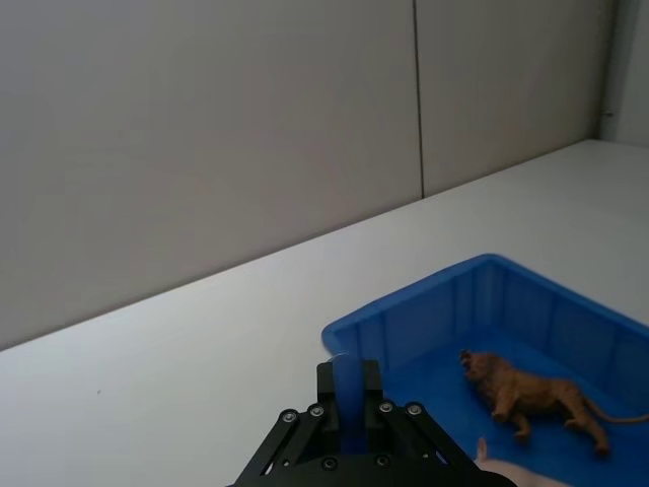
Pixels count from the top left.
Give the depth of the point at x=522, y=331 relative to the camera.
33.3 centimetres
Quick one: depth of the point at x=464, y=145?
65.2 centimetres
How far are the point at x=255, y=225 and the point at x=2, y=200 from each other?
26.7 centimetres
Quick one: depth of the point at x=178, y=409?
32.6 centimetres
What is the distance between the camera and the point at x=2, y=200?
39.0 centimetres
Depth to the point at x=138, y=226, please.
46.1 centimetres
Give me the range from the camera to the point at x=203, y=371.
36.1 centimetres
